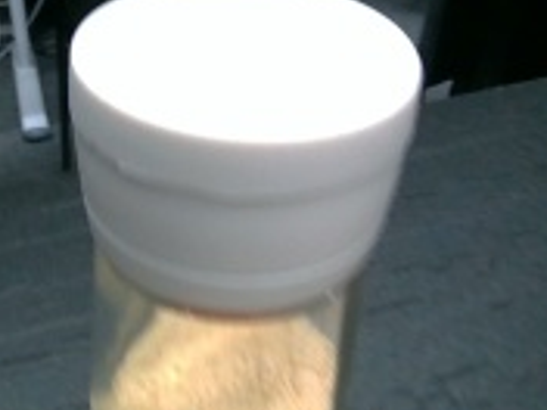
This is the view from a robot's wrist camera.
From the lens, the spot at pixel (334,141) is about 3.8 inches away.
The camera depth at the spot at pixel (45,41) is 80.2 inches.
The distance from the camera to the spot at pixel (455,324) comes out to 10.2 inches.
